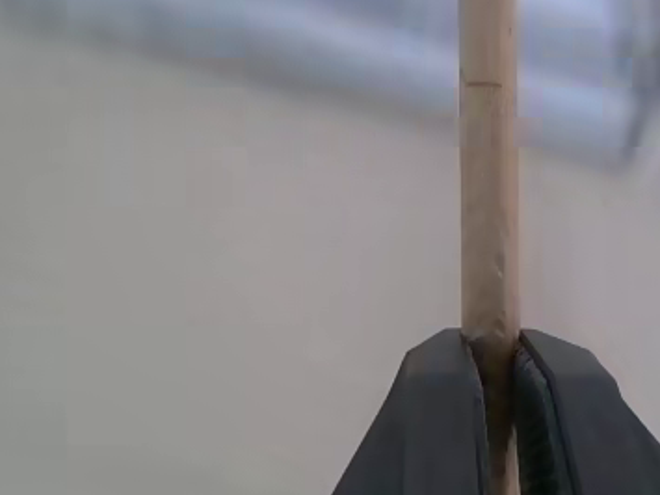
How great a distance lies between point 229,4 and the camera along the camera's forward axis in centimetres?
33.0

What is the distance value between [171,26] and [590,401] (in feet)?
0.92

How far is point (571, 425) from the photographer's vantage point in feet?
0.22

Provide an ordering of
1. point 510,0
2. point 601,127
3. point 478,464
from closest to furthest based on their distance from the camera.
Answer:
point 478,464 < point 510,0 < point 601,127

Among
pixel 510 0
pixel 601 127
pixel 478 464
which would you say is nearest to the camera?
pixel 478 464

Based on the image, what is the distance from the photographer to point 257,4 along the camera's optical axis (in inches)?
13.11

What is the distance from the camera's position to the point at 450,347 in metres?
0.09

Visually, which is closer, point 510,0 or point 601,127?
point 510,0

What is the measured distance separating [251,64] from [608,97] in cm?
16.6

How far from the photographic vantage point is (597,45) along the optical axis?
362mm

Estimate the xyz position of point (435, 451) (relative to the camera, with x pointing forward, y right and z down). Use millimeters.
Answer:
(67, 10, 19)

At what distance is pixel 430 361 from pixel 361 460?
0.02 metres

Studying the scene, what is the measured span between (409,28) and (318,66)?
53 mm

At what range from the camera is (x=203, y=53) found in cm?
31.2

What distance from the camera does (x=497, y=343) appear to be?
95mm

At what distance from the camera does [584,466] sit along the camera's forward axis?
0.209 feet

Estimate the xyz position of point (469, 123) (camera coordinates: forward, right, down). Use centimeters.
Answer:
(10.3, 2.0, -1.7)

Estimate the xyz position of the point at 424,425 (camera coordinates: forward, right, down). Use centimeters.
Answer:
(7.1, 0.9, 1.7)

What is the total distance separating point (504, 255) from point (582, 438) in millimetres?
36

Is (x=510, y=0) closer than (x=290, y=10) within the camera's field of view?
Yes

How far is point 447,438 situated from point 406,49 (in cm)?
28.7

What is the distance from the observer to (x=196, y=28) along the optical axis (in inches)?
12.55
